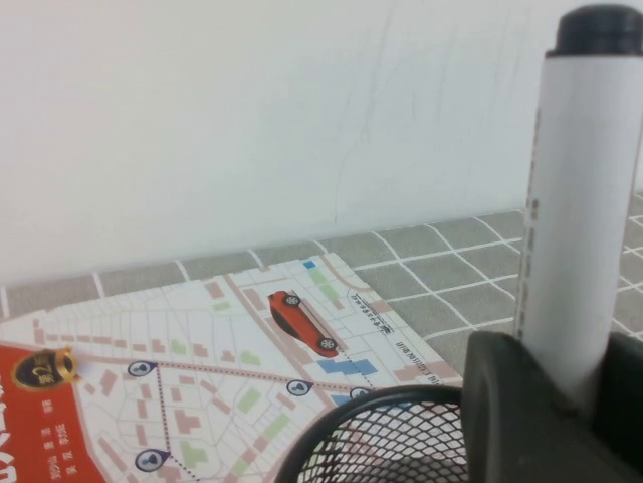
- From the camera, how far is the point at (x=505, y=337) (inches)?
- 4.4 inches from the camera.
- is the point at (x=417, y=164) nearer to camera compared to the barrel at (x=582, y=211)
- Nope
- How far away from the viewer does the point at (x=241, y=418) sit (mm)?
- Roughly 275 millimetres.
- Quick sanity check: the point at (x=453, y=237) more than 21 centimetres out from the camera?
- Yep
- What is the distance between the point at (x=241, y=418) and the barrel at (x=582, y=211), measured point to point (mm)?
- It's about 207 millimetres.
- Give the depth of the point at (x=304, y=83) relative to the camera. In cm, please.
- It's about 36.3 centimetres away.
